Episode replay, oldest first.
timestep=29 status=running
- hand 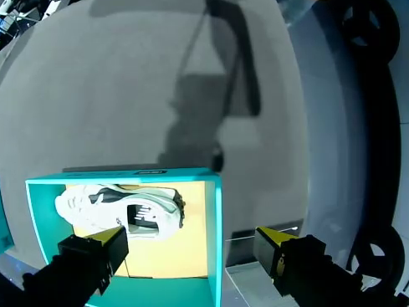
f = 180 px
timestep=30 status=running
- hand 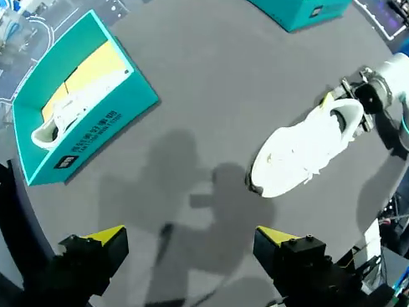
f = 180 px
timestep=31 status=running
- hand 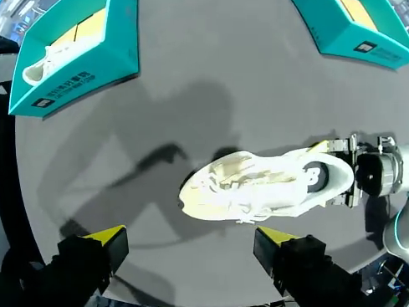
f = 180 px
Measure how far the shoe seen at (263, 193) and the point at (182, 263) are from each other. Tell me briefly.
I'd say 258 mm.

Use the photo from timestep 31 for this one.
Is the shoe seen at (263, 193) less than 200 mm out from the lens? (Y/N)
N

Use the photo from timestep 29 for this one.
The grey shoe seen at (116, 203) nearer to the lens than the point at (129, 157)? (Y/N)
Y

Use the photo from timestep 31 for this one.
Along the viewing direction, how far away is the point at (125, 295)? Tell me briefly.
Looks like 363 mm.

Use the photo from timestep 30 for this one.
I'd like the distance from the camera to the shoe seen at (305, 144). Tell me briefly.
The shoe seen at (305, 144) sits about 278 mm away.

